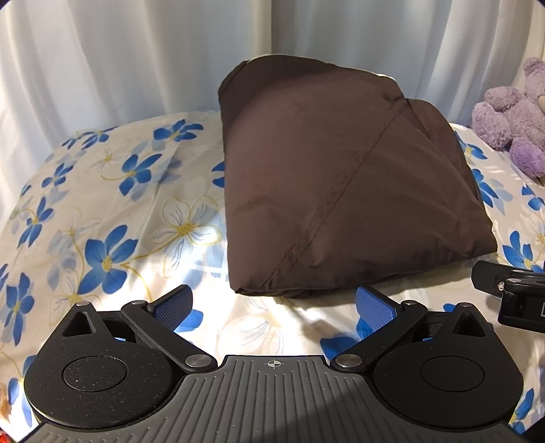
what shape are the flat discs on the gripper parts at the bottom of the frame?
They're round.
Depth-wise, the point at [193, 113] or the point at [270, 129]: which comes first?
the point at [270, 129]
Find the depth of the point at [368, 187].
19.3cm
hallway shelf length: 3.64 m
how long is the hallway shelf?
The hallway shelf is 3.64 m long.
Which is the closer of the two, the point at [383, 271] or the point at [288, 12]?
the point at [383, 271]
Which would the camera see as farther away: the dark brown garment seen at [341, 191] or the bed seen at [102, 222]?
the bed
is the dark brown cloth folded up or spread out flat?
It's folded up into a compact bundle.
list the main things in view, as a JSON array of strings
["folded dark brown cloth", "floral sheet", "pale curtain", "fluffy mauve plush item", "black gripper parts"]
